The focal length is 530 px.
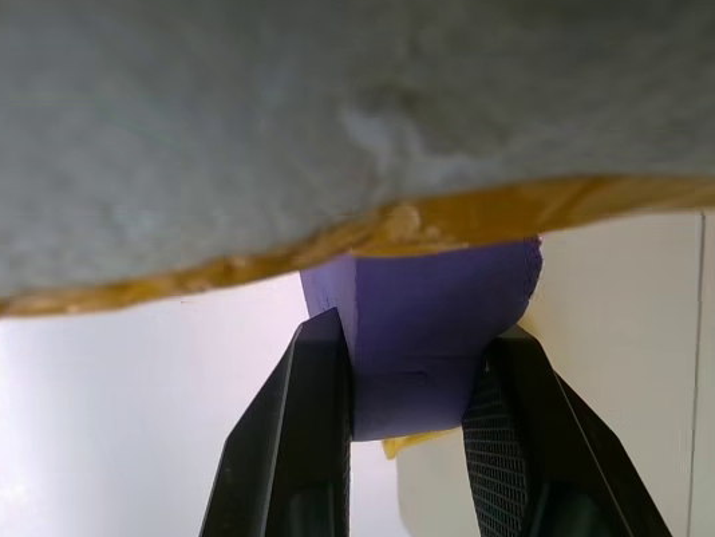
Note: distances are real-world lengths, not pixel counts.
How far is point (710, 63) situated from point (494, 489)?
58mm

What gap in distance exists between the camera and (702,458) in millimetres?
269

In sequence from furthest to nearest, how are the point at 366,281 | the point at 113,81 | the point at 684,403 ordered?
the point at 684,403 → the point at 366,281 → the point at 113,81

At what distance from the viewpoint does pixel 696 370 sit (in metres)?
0.264

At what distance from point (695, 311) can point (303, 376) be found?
0.257 m

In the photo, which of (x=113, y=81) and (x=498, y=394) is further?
(x=498, y=394)

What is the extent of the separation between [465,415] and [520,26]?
6.2 centimetres

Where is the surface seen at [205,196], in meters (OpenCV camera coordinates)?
(-0.015, -0.007, 0.054)

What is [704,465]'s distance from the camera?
26.8cm

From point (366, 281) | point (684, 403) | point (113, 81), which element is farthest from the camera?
point (684, 403)

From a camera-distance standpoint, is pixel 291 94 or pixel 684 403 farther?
pixel 684 403

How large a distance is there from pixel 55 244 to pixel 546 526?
64mm

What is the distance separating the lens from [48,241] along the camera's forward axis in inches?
2.16

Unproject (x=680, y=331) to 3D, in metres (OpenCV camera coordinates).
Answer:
(0.165, 0.032, 0.269)

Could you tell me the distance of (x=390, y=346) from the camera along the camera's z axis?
0.074 m

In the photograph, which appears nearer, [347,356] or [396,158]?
[396,158]

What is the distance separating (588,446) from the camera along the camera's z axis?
6.5 cm

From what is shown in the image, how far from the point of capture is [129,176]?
0.050 m

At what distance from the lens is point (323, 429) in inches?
2.47

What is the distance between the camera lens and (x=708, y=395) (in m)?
0.260

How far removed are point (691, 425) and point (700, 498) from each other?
0.133 ft

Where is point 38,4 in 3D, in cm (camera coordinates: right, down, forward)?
(-2.4, -2.0, 3.9)

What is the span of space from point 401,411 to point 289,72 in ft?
0.184
